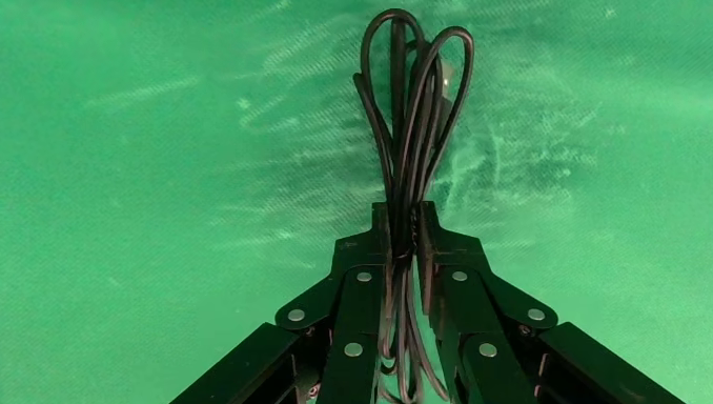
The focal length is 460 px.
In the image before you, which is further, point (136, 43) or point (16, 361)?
point (16, 361)

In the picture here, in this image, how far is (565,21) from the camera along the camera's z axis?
159 mm

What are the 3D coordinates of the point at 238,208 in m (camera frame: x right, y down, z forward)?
(-0.043, 0.003, 0.172)

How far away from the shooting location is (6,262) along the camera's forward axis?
0.175m

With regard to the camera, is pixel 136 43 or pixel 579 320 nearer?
pixel 136 43

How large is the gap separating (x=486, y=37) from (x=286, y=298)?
4.79 inches

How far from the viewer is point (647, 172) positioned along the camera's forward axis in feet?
0.564

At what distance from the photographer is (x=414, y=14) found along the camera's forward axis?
157mm

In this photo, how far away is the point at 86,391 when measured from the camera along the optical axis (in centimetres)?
18.8

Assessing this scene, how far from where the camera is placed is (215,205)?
17.1 cm

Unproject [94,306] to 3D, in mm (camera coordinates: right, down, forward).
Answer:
(-101, 40, 179)

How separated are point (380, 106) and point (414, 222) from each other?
0.144 feet

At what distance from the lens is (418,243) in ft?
0.473

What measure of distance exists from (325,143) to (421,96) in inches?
1.49

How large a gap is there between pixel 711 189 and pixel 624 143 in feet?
0.141

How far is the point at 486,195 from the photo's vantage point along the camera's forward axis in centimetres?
17.2

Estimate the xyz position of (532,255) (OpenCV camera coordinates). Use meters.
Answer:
(0.070, 0.021, 0.178)

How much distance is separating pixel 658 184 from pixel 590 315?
0.059 meters

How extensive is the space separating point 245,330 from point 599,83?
0.164 m

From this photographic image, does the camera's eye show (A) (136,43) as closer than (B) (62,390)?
Yes

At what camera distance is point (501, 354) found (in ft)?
0.279
